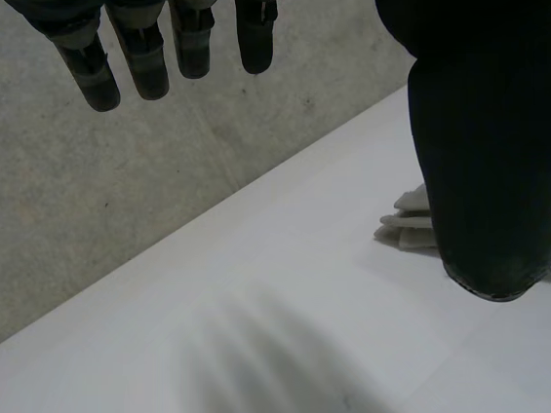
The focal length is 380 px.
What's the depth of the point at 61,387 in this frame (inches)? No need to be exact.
The point at 61,387 sits about 16 in away.
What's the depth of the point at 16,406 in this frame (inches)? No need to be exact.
The point at 16,406 sits about 16 in away.
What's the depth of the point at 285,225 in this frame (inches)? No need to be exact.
The point at 285,225 sits about 20 in away.
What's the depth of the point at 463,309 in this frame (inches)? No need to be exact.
The point at 463,309 sits about 11 in away.
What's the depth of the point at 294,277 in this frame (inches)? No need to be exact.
The point at 294,277 sits about 16 in away.
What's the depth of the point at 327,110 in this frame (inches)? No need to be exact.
The point at 327,110 sits about 31 in away.
